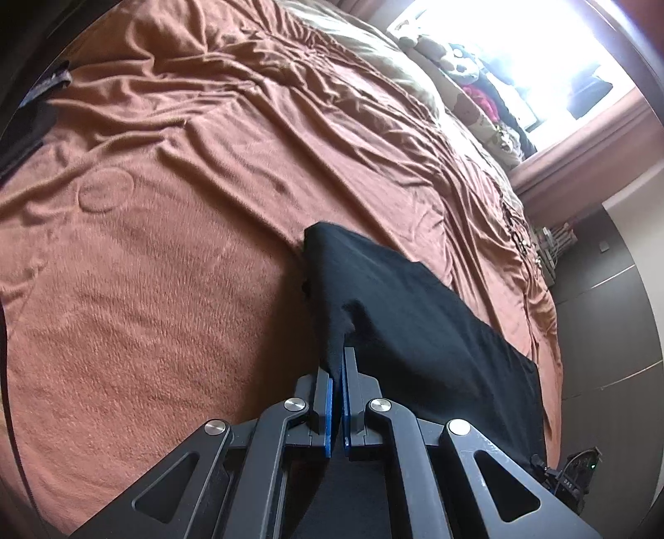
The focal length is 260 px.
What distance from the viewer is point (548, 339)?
0.62 meters

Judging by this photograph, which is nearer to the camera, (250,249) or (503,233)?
(250,249)

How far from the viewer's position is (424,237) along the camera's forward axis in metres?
0.34

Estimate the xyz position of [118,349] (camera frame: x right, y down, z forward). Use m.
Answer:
(-0.129, 0.037, 0.112)

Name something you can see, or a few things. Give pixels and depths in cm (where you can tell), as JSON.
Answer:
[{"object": "wide bed", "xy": [174, 257], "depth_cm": 15.5}, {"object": "black pants", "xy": [407, 307]}, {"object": "beige quilt", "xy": [373, 54]}]

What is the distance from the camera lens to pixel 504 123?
3.727 feet

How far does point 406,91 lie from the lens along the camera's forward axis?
1.975ft

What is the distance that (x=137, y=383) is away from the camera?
11.2 cm

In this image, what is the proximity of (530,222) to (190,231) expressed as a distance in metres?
1.94

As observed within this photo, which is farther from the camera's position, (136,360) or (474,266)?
(474,266)

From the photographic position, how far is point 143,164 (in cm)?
16.1

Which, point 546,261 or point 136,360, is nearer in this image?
point 136,360

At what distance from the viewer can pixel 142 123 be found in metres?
0.16

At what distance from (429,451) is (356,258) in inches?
5.93

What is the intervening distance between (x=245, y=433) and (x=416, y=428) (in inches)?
2.04

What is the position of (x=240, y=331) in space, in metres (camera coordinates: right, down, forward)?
(-0.061, 0.029, 0.163)

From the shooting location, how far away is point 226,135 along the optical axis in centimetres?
22.4

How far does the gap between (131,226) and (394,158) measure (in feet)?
1.34
